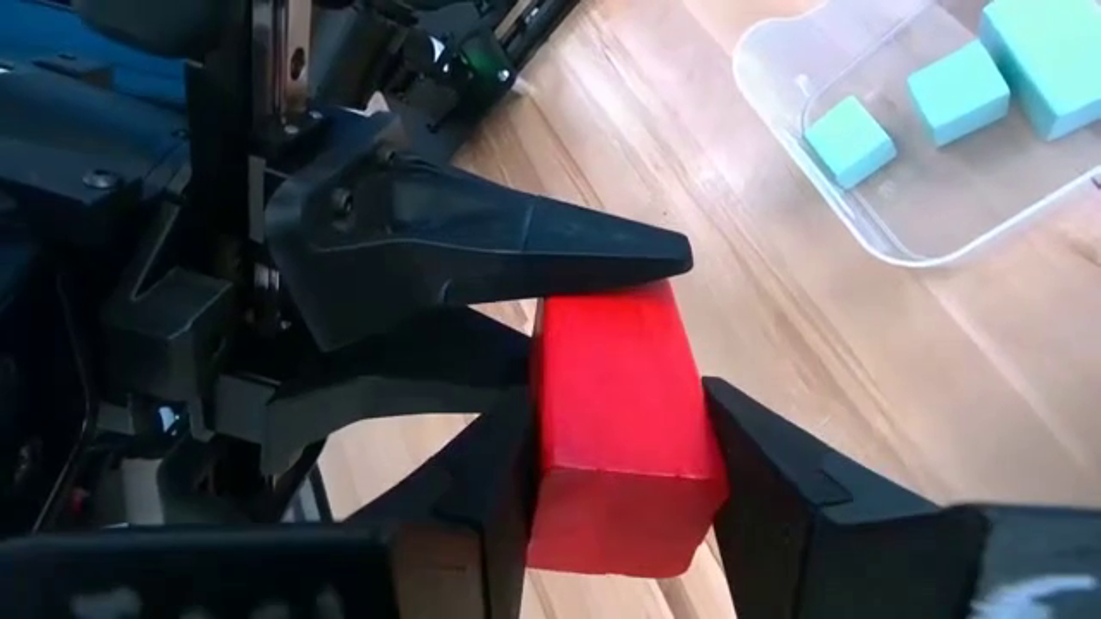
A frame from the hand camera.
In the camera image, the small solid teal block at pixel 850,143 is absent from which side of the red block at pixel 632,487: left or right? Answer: Left.
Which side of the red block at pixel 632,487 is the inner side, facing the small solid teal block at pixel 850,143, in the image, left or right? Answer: Right.
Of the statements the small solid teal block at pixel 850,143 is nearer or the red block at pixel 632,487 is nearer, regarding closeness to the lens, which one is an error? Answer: The small solid teal block is nearer.
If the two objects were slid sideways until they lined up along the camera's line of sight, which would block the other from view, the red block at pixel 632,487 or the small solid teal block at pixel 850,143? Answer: The red block.
